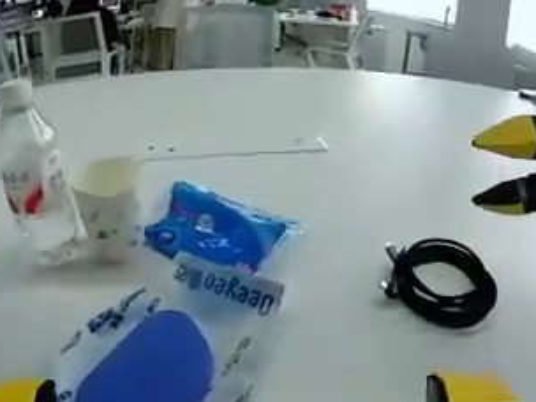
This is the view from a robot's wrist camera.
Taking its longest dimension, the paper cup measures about 95mm.
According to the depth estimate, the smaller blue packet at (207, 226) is 365mm from the camera.
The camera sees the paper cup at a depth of 300mm.
